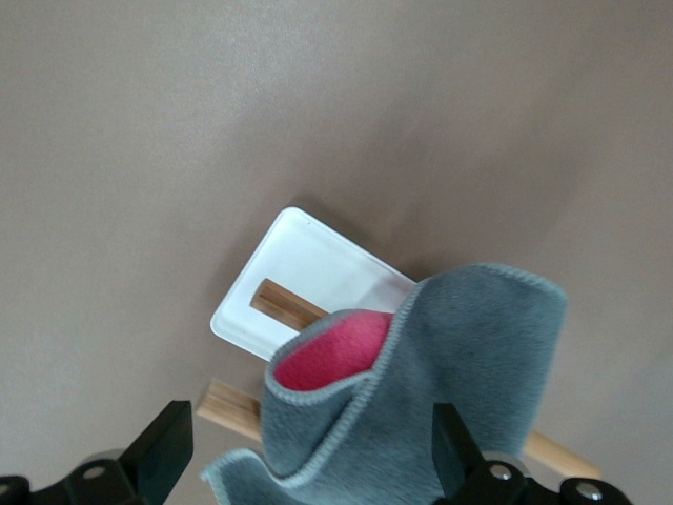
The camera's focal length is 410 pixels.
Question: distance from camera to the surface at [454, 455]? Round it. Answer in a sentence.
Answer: The distance between the lens and the surface at [454, 455] is 12 cm.

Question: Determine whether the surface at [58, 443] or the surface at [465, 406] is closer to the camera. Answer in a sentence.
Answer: From the camera's viewpoint, the closer of the surface at [58, 443] and the surface at [465, 406] is the surface at [465, 406].

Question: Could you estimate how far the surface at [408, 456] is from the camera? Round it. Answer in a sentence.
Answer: The distance from the camera to the surface at [408, 456] is 17 cm.

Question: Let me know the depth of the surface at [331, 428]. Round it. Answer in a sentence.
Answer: The surface at [331, 428] lies at roughly 16 cm from the camera.

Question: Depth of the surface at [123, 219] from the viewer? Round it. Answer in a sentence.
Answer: In camera coordinates, the surface at [123, 219] has a depth of 25 cm.

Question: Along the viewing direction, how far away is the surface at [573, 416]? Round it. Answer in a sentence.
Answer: From the viewpoint of this photo, the surface at [573, 416] is 36 cm away.

